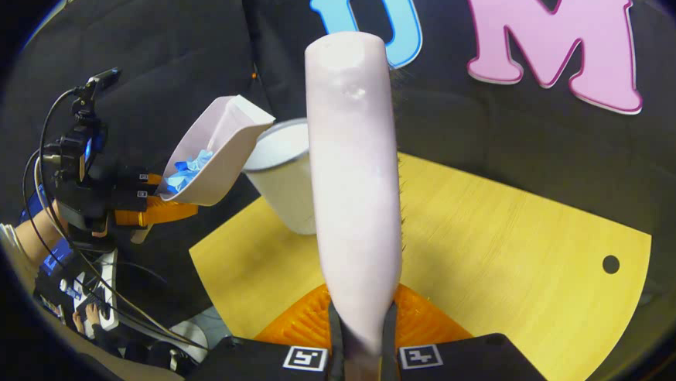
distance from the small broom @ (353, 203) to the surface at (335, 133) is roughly 3 cm
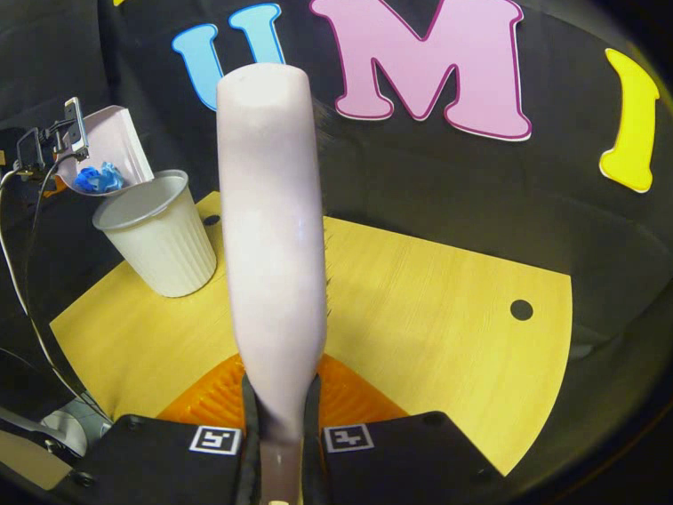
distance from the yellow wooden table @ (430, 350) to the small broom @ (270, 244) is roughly 41 cm
